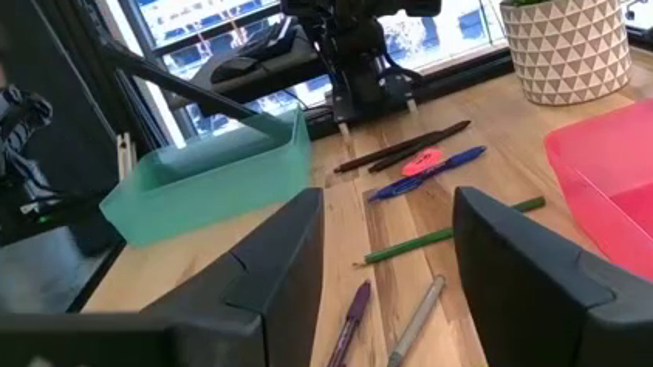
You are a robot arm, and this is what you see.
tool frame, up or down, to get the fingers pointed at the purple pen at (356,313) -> down
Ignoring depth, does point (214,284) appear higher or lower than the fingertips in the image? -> lower
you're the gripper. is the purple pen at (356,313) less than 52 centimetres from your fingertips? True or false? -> true
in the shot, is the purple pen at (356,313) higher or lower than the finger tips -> lower
